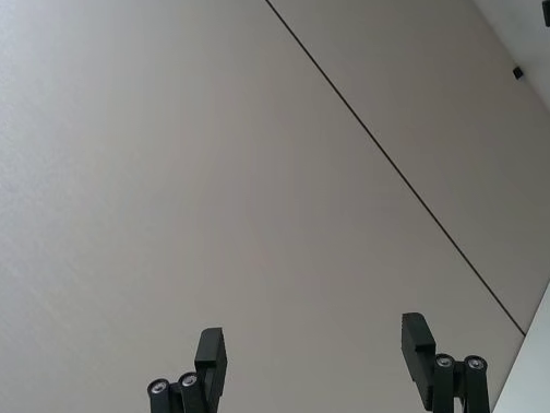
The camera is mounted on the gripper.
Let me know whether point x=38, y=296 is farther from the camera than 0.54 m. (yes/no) No
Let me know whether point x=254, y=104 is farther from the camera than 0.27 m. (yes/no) Yes
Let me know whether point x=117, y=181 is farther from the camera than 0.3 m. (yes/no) Yes
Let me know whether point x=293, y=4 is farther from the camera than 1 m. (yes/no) No
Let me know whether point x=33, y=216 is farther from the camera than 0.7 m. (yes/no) No
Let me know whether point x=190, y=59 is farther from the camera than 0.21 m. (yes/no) Yes
